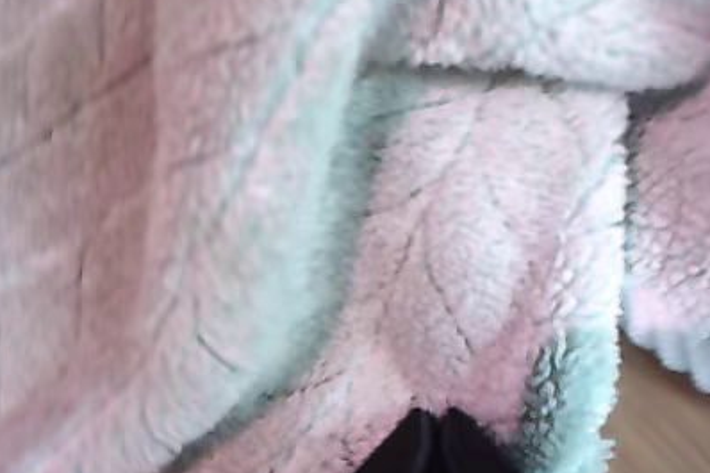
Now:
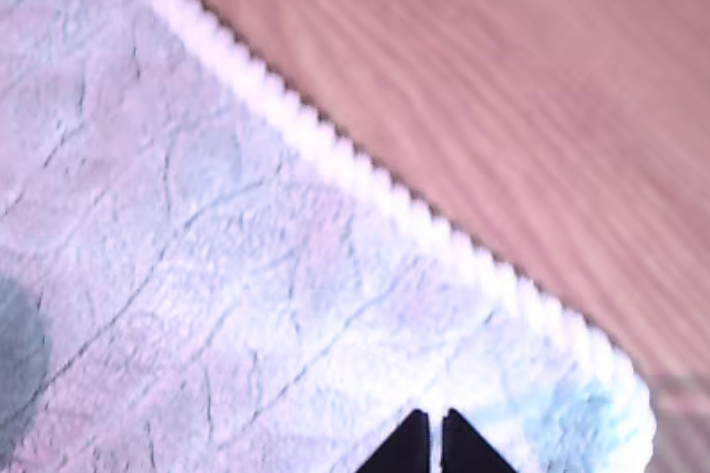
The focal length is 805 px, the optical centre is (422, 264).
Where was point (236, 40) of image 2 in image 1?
out of view
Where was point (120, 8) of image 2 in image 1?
out of view
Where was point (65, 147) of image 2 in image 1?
out of view
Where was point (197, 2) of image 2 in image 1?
out of view
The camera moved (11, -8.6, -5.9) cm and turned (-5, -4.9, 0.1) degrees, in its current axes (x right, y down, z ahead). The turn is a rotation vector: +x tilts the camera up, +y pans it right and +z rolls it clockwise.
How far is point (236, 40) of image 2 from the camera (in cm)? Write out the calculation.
In image 1: out of view, so can't triangulate
Estimated depth ≈ 20.2 cm
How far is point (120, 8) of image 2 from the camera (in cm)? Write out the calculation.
In image 1: out of view, so can't triangulate
Estimated depth ≈ 21.0 cm
